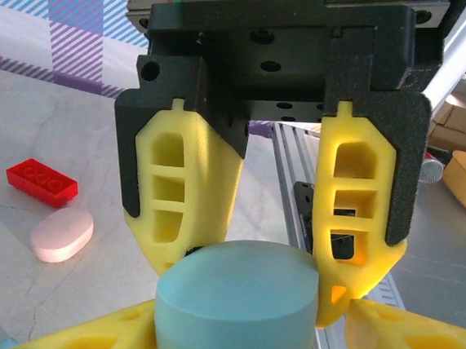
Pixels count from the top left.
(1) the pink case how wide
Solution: ~60 millimeters
